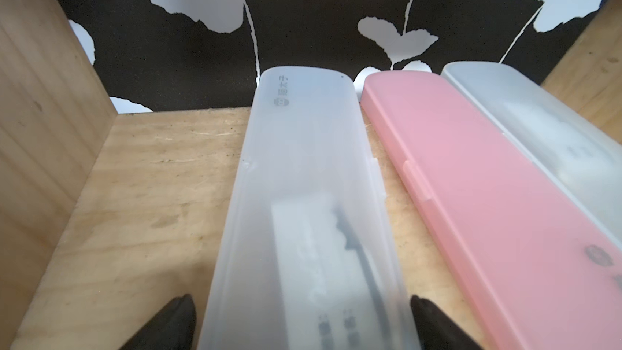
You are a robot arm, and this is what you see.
Relative to the jaws, the side-to-side position of the pink case at <563, 302> is 10 cm right.
